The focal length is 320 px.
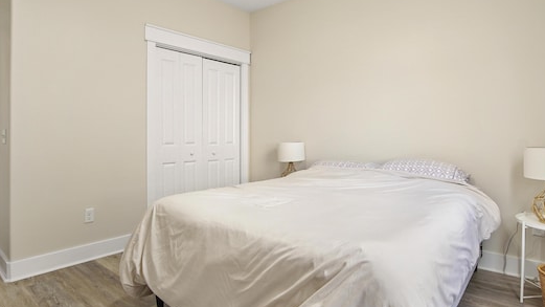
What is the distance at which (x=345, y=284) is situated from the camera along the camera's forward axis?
1.05 meters

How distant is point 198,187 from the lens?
12.4ft

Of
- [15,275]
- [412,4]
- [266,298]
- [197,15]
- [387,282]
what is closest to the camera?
[387,282]

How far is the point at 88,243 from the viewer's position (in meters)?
2.82

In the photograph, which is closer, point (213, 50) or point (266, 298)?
point (266, 298)

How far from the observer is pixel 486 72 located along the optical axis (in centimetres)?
254

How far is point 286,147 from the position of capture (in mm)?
3526

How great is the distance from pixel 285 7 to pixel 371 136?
192 centimetres

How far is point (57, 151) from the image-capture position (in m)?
2.61

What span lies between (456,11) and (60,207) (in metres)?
3.69

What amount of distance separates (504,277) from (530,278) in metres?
0.17

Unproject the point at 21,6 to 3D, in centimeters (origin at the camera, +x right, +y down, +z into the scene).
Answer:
(-188, -110, 237)

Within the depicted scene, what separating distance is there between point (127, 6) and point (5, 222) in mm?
2095

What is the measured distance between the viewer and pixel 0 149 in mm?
2596

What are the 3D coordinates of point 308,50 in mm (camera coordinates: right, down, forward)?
(412, -1190, 3654)

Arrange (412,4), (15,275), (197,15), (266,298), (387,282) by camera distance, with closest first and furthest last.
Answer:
(387,282), (266,298), (15,275), (412,4), (197,15)

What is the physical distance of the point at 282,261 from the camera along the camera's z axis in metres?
1.24

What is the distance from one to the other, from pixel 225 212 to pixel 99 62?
6.82ft

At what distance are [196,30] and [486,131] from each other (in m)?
3.03

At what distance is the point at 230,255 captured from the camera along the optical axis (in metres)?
1.42

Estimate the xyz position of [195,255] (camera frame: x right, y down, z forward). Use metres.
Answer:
(-0.38, 0.49, 1.58)

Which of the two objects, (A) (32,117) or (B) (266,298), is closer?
(B) (266,298)
